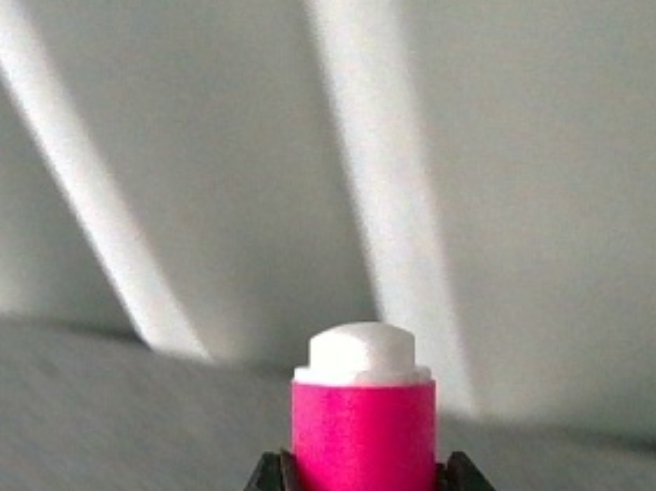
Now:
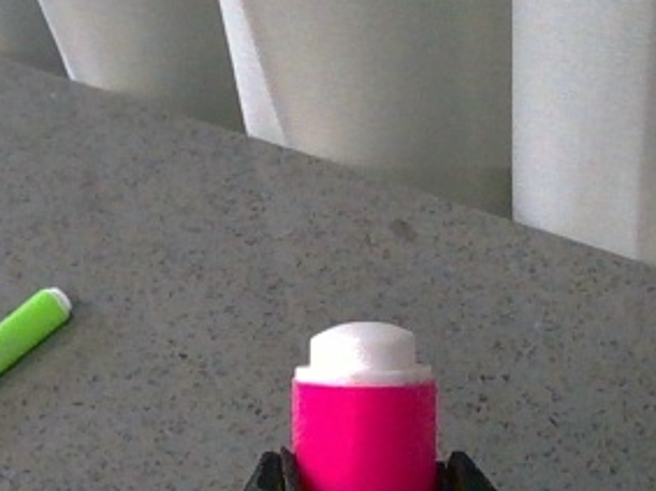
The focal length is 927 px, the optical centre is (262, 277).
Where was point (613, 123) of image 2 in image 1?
hidden
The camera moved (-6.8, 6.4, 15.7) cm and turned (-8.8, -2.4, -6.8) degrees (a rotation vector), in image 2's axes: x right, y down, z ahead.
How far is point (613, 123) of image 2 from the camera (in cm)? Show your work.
Match in image 1: hidden, so can't triangulate
Estimated depth ≈ 32.2 cm
